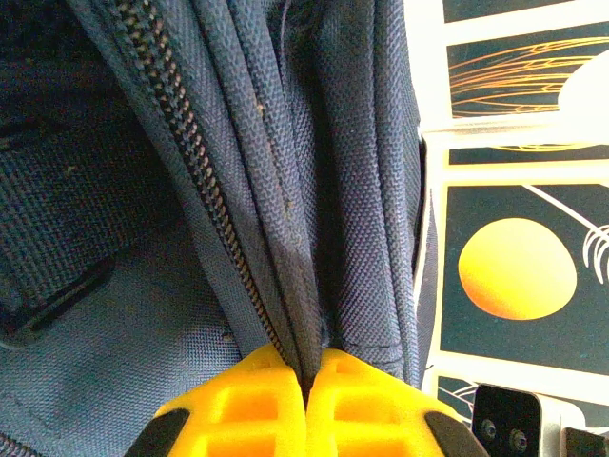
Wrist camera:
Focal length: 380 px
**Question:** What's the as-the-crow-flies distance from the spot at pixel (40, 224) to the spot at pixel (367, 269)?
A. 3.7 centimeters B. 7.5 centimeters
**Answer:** B

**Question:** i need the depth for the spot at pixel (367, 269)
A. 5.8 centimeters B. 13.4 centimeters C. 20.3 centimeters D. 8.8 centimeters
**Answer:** D

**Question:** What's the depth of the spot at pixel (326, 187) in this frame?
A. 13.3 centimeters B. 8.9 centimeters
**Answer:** B

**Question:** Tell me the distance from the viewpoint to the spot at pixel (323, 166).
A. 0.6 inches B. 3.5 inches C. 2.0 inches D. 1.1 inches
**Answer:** B

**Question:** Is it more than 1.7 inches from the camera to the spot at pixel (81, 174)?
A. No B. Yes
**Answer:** B

